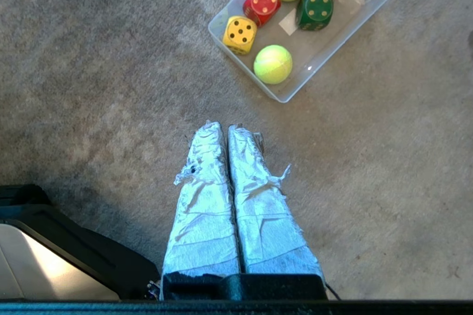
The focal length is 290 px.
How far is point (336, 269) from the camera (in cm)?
58.6
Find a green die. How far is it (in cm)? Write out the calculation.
Pixel: (315, 4)
Edge pixels: (297, 11), (332, 11)
Size in pixels = 332 - 297 = 35 px
Real size ≈ 5.7 cm
Depth = focal length * real size / size in pixels = 290 * 5.7 / 35 = 47.2 cm
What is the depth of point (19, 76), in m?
0.552
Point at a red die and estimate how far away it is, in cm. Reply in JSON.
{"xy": [262, 3], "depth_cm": 48.3}
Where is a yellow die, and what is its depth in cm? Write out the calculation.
Pixel: (242, 29)
Edge pixels: (225, 30), (254, 40)
Size in pixels = sqrt((254 - 225)^2 + (40 - 30)^2) = 31 px
Real size ≈ 5.1 cm
Depth = focal length * real size / size in pixels = 290 * 5.1 / 31 = 47.7 cm
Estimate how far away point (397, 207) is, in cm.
57.2
